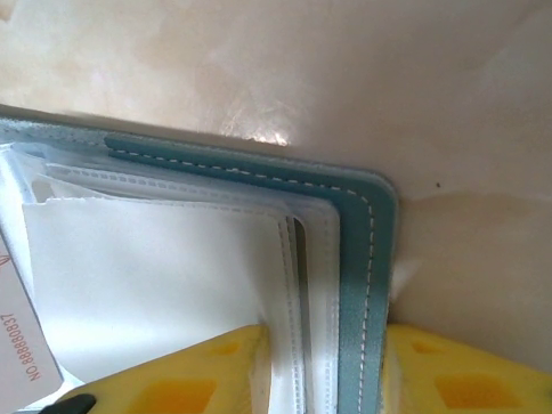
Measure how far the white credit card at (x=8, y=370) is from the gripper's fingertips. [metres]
about 0.092 m
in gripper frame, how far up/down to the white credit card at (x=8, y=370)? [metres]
down by 0.027 m
